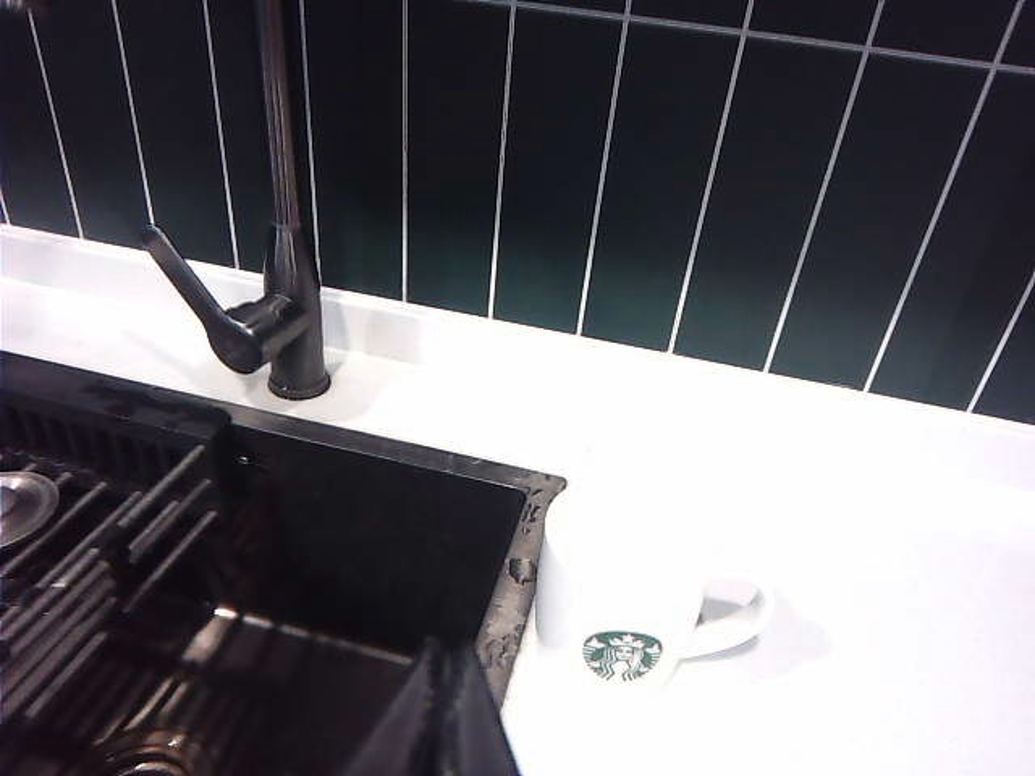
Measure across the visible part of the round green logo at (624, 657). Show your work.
Physical size ≈ 3.8 cm
Opposite edges: (582, 657), (660, 657)
Size in the image = 660 - 582 = 78 px
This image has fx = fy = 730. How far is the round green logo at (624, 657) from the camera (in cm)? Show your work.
Distance from the camera = focal length · physical size / size in the image = 730 · 3.8 / 78 = 35.6 cm
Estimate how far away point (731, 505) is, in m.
0.54
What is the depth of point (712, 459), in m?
0.59
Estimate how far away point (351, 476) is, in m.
0.55
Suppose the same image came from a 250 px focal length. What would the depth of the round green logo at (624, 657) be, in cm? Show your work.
Distance from the camera = focal length · physical size / size in the image = 250 · 3.8 / 78 = 12.2 cm
